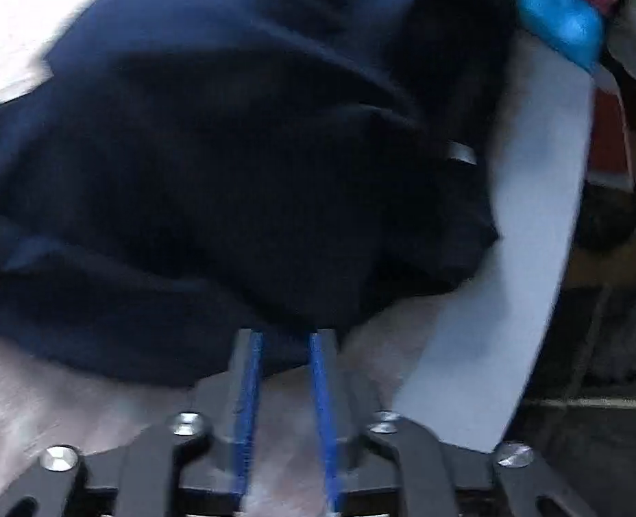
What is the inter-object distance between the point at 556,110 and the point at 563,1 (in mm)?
95

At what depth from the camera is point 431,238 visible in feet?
0.597

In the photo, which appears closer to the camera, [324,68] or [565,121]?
[324,68]

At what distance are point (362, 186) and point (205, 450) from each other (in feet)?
0.378

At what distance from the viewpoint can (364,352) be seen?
0.599 feet

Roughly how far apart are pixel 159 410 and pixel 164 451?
113 millimetres

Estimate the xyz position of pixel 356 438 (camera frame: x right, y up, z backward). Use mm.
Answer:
(7, -33, -73)

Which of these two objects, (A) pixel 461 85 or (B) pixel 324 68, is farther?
(A) pixel 461 85

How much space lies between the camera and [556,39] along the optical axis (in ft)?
0.812

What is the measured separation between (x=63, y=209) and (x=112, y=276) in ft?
0.112

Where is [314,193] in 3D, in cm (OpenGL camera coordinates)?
(-0.1, 2.4, -15.3)

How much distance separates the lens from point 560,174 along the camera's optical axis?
22.4 centimetres

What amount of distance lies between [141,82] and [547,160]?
0.222 meters

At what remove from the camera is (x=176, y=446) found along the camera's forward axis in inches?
2.63

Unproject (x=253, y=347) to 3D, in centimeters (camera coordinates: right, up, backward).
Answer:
(-1.6, -2.2, -10.2)

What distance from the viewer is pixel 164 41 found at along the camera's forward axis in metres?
0.127

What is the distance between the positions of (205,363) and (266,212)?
63 mm

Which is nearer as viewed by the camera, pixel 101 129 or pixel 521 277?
pixel 101 129

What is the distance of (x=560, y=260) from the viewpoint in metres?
0.209

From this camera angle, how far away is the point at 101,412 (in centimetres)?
16.0

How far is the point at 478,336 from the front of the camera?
192 mm
